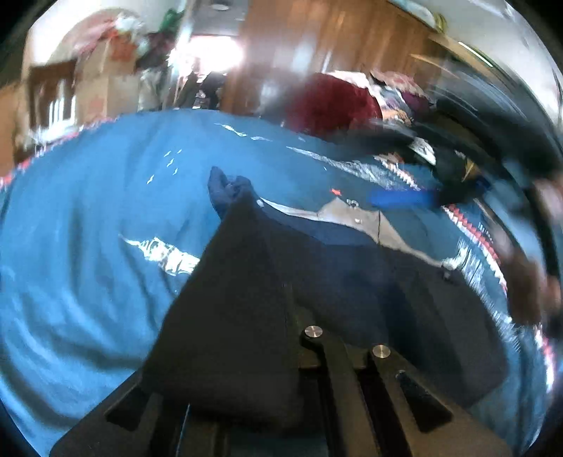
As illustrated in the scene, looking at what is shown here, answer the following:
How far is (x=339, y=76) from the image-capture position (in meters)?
1.352

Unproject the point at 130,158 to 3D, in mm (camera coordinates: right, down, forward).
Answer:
(-267, -133, 303)

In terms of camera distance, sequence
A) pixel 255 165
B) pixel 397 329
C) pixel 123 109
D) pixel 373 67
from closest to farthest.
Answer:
pixel 397 329 → pixel 255 165 → pixel 123 109 → pixel 373 67

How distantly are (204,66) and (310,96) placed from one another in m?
1.295

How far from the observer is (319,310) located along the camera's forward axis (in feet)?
0.589

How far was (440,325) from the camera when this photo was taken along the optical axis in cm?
20.7

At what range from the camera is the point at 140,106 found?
1.184 meters

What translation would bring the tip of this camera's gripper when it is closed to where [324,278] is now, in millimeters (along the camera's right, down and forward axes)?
(46, 12, 84)

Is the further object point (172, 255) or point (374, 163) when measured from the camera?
point (374, 163)

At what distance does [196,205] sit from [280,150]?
419mm

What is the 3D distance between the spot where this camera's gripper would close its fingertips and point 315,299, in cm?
7.0

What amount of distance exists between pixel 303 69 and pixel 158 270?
190.1 centimetres

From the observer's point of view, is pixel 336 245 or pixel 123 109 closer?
pixel 336 245

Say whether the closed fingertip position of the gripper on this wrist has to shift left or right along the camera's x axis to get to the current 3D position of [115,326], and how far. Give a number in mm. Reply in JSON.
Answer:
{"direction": "left", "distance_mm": 127}

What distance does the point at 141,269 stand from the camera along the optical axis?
17.0 centimetres

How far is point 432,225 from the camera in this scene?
0.501 metres

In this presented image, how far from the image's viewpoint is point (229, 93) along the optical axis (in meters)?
1.535

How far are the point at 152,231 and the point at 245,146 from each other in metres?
0.404

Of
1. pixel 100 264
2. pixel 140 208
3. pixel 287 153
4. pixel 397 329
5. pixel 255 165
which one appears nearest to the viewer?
pixel 100 264

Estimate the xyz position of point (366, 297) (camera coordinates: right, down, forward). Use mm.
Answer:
(94, 69, 214)

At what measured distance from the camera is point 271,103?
133.3cm

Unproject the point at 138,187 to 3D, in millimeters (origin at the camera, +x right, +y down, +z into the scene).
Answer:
(-207, -67, 265)

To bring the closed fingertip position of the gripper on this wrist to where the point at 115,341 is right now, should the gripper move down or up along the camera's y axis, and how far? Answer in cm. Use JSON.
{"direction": "down", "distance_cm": 4.6}

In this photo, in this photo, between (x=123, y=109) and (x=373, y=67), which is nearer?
(x=123, y=109)

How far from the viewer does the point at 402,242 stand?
0.370m

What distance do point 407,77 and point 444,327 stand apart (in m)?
1.962

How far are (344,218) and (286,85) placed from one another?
1.653 metres
